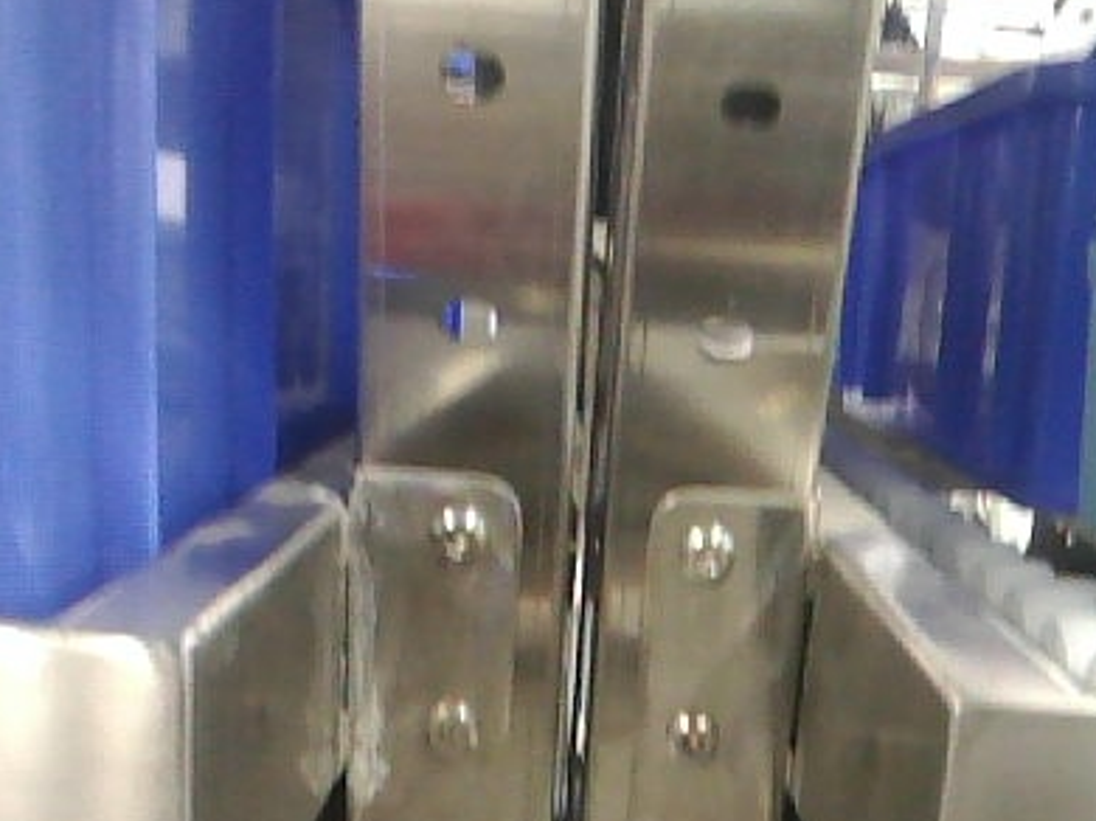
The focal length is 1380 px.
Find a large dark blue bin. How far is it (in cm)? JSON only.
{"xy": [979, 203], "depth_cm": 61.4}
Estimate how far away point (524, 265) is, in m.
0.30
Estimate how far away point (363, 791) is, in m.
0.35
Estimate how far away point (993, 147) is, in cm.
59.5
